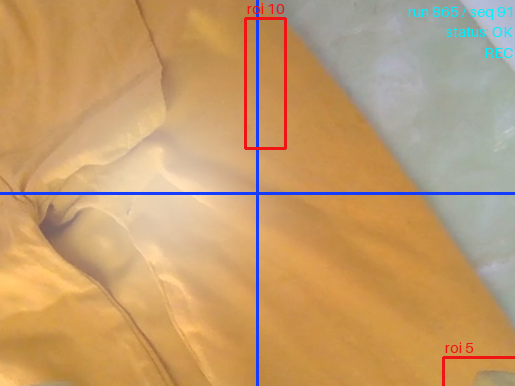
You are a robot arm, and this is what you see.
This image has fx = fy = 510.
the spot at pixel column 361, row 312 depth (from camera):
0.21 metres
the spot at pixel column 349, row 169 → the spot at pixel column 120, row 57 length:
0.12 metres
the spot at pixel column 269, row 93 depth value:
0.23 metres
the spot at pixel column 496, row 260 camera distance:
0.21 metres
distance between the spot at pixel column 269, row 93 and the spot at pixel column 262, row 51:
0.02 metres
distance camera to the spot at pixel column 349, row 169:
0.22 metres
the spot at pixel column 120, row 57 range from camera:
0.24 metres
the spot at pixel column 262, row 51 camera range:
0.23 metres
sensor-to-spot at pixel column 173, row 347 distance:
0.23 metres
